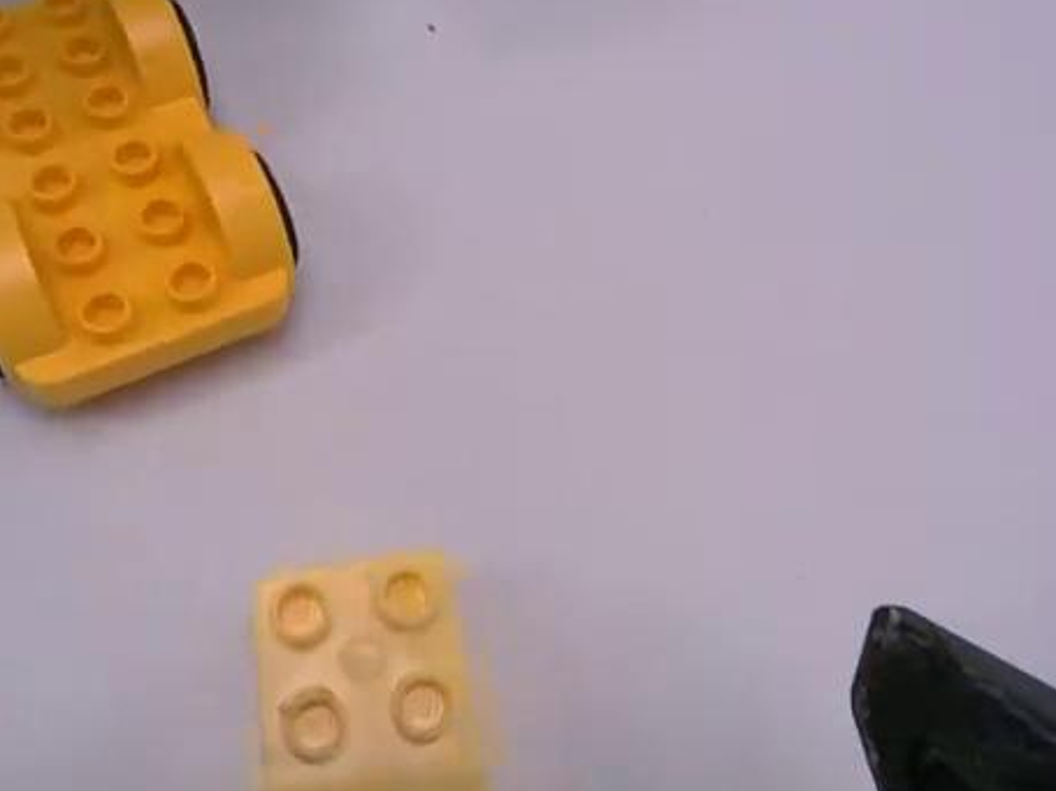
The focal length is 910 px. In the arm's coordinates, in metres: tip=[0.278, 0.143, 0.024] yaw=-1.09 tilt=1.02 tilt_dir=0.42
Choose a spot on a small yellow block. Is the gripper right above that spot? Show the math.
Small yellow block: at (372, 741)
Spot straight below the gripper: (390, 725)
Offset right in the image: about -0.002 m
Offset up in the image: about -0.002 m
Image right, in the arm's axes = (cos(yaw), sin(yaw)) = (cos(-1.09), sin(-1.09)) = (0.462, -0.887)
Image up, in the arm's axes = (-sin(yaw), cos(yaw)) = (0.887, 0.462)
Move = offset right * image right + offset up * image up = -0.002 * (0.462, -0.887) + (-0.002) * (0.887, 0.462) = (-0.003, 0.001) m
Target = tip + move = (0.278, 0.143) + (-0.003, 0.001) = (0.275, 0.144) m
Distance to move = sqrt((-0.003)^2 + 0.001^2) = 0.003 m
Lined up (within 0.02 m)? 0.003 < 0.02, so yes
